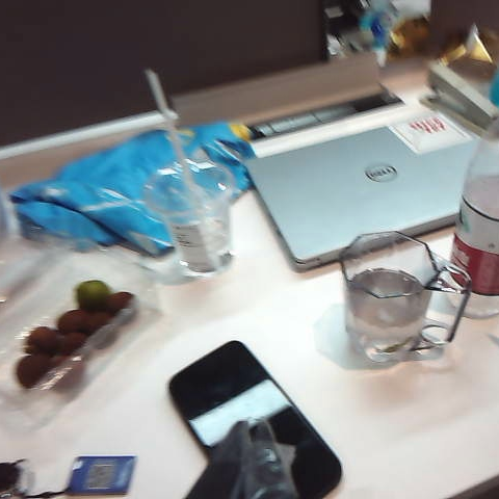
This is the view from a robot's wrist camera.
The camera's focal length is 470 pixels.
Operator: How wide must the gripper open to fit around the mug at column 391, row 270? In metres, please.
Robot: 0.101 metres, roughly.
